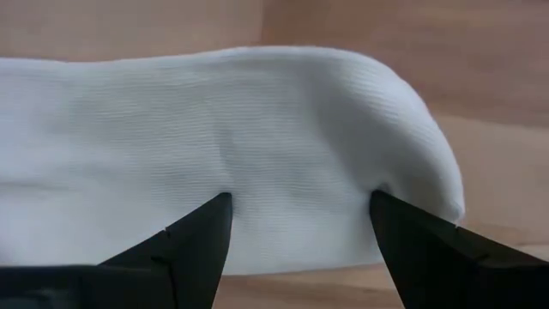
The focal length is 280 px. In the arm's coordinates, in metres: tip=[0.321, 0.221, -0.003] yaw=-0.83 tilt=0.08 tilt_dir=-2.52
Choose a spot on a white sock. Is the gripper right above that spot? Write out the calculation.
White sock: pixel (256, 147)
Spot straight below the gripper: (305, 198)
Offset right in the image ≈ -0.019 m
Offset up in the image ≈ 0.022 m
Image right, in the arm's axes = (cos(yaw), sin(yaw)) = (cos(-0.83), sin(-0.83)) = (0.675, -0.738)
Image up, in the arm's axes = (-sin(yaw), cos(yaw)) = (0.738, 0.675)
Move = offset right · image right + offset up · image up = -0.019 · (0.675, -0.738) + 0.022 · (0.738, 0.675) = (0.003, 0.029) m
Target = tip + move = (0.321, 0.221) + (0.003, 0.029) = (0.324, 0.250) m
Distance to move = √(0.003² + 0.029²) = 0.029 m
Lined up (within 0.02 m)? 0.029 ≥ 0.02, so no
